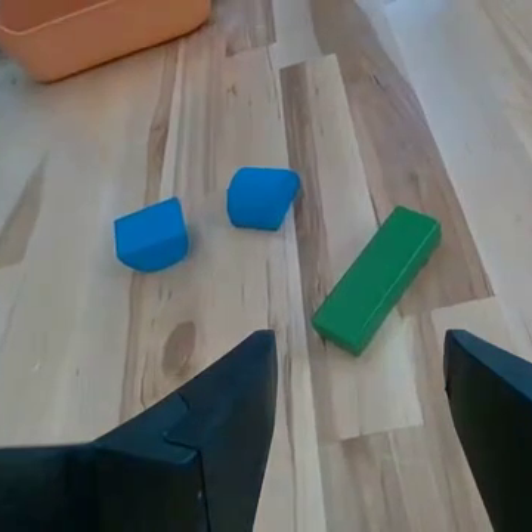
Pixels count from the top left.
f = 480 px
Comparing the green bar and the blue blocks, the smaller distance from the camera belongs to the green bar.
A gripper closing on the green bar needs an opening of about 2.7 centimetres.
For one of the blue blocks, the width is 4.1 centimetres.
